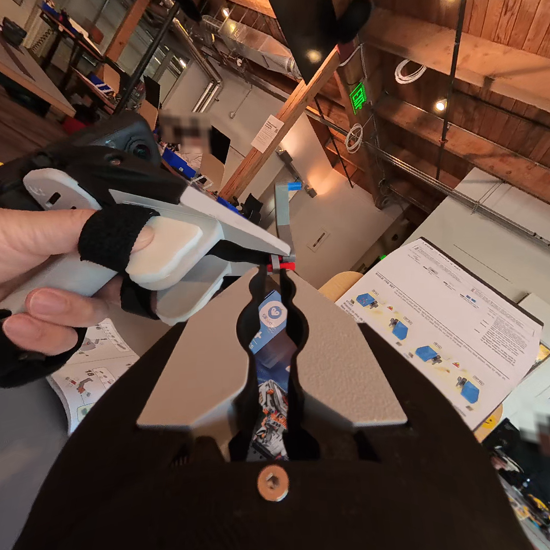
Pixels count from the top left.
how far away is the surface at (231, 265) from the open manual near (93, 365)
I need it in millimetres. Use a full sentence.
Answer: The distance of the open manual near (93, 365) from the surface at (231, 265) is about 314 mm.
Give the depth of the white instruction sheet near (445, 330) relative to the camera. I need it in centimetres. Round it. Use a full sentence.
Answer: In this image, the depth of the white instruction sheet near (445, 330) is roughly 45 cm.
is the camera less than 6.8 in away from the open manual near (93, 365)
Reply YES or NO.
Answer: NO
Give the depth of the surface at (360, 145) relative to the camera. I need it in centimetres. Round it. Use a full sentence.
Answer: Seen from the camera, the surface at (360, 145) lies at a depth of 494 cm.
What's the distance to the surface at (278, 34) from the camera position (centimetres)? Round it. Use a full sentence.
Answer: From the viewpoint of this photo, the surface at (278, 34) is 512 cm away.
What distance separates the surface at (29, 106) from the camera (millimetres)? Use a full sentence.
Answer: The camera sees the surface at (29, 106) at a depth of 1386 mm.
